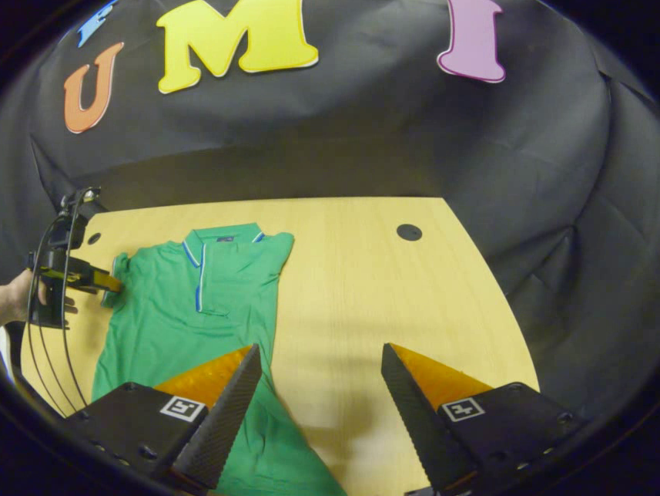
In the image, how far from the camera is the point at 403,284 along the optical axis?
1.282 feet

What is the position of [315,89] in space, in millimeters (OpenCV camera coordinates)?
(-24, -316, 354)

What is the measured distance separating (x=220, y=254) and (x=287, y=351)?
239 mm

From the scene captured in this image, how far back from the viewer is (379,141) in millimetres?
451

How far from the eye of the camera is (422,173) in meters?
0.53

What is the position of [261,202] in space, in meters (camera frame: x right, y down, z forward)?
(-0.169, -0.127, 0.586)

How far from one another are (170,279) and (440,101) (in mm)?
627

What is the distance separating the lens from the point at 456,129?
0.41 meters

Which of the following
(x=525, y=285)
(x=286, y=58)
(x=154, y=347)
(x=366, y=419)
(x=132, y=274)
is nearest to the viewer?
(x=366, y=419)

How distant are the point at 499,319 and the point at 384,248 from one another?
260mm

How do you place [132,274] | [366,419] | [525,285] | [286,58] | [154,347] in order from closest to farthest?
1. [366,419]
2. [154,347]
3. [286,58]
4. [132,274]
5. [525,285]

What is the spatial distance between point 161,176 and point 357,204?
0.50 metres

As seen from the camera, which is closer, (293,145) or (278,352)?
(278,352)

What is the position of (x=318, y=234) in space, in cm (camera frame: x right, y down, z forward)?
(-2.3, -2.9, 49.2)

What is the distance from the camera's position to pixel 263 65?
1.028 ft

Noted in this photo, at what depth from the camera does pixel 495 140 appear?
0.40 m

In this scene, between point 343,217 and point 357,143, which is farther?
point 343,217

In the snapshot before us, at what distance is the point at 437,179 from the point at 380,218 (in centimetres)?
19.1

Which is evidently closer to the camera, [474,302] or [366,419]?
[366,419]

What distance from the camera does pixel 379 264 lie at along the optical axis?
0.43 metres

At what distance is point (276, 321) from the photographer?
337mm

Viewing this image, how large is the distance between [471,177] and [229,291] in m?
0.59

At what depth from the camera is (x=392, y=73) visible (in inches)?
12.53
